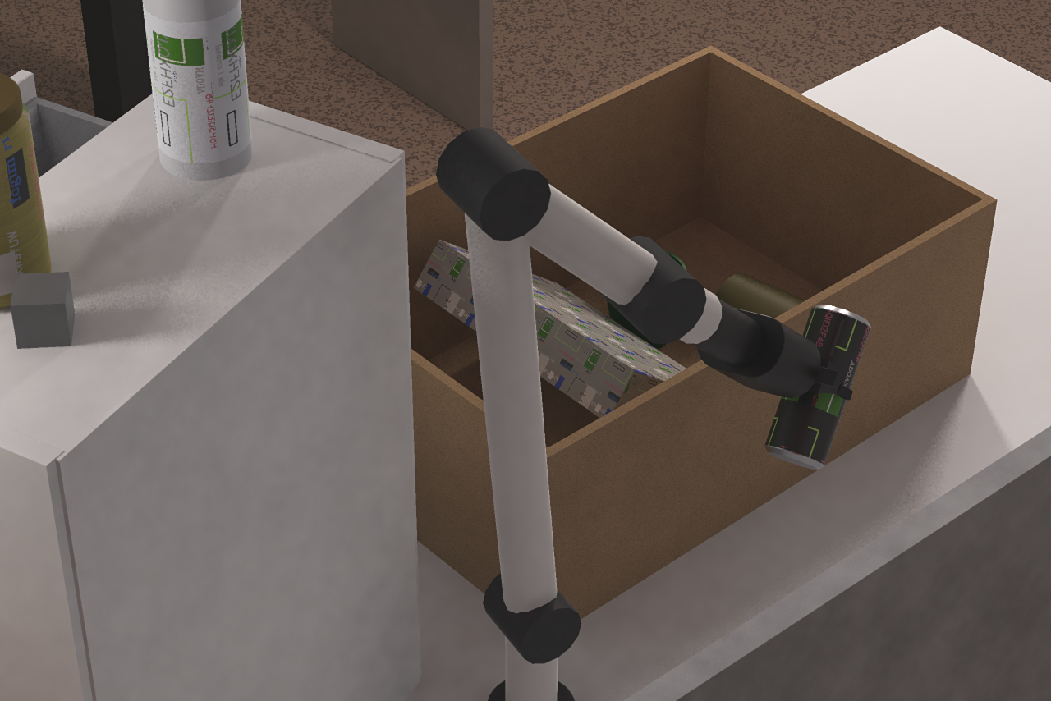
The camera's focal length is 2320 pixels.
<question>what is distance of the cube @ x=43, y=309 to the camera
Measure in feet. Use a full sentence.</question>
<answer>Along the camera's viewing axis, the cube @ x=43, y=309 is 5.0 ft out.</answer>
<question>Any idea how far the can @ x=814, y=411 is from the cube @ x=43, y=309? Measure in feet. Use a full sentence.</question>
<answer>The 3D distance between the can @ x=814, y=411 and the cube @ x=43, y=309 comes to 2.3 ft.</answer>
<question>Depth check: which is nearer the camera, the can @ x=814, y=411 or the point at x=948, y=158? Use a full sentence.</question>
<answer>Weighing the can @ x=814, y=411 against the point at x=948, y=158 for camera distance, the nearer is the can @ x=814, y=411.</answer>
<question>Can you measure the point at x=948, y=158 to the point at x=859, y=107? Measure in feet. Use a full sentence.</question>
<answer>A string stretched from the point at x=948, y=158 to the point at x=859, y=107 would measure 0.5 ft.</answer>
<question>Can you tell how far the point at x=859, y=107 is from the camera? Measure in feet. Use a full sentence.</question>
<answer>The point at x=859, y=107 appears at a camera distance of 9.4 ft.</answer>
